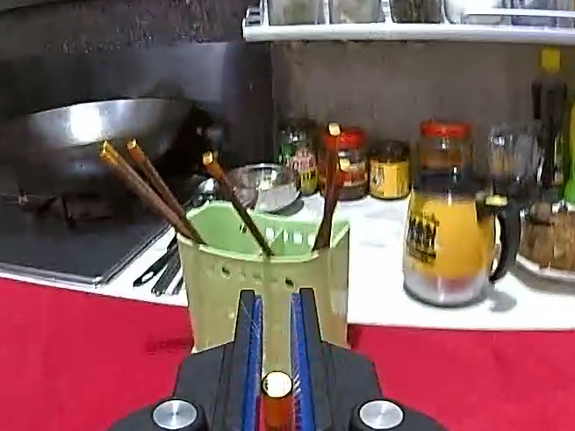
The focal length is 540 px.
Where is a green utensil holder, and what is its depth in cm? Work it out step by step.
Location: (230, 262)
Edge pixels: (185, 286), (348, 290)
Apparent span = √((348 - 185)² + (290 - 286)²) = 163 px
Physical span ≈ 13.9 cm
Depth = focal length × physical span / apparent span = 540 × 13.9 / 163 = 46.0 cm
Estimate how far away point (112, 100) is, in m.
0.97
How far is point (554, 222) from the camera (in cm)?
65.4
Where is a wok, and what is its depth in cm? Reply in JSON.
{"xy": [69, 155], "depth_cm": 68.7}
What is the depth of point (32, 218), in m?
0.83
